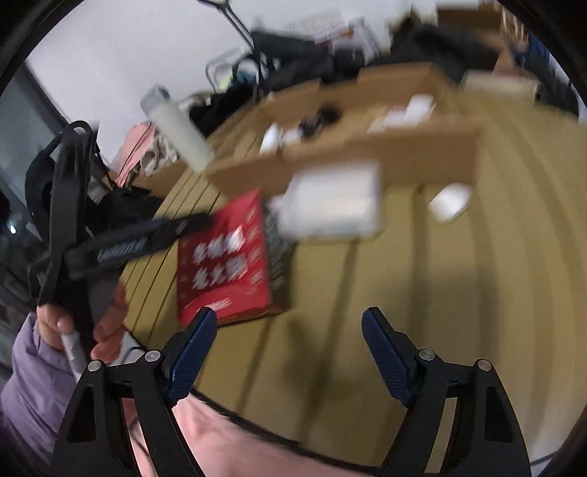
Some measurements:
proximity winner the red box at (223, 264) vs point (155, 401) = point (155, 401)
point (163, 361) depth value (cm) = 6.6
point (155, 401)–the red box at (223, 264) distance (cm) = 13.8
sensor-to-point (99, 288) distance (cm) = 12.5
